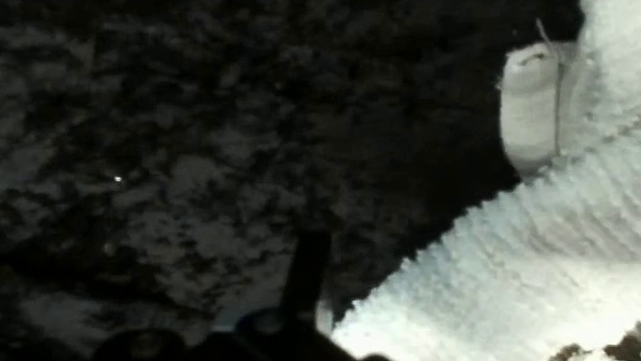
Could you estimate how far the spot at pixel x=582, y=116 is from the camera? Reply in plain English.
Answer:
It's roughly 15.9 cm from the lens.
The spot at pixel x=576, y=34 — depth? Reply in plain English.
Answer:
16.8 cm from the camera.
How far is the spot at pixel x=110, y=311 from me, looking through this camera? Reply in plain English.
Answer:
Depth: 24.7 cm.
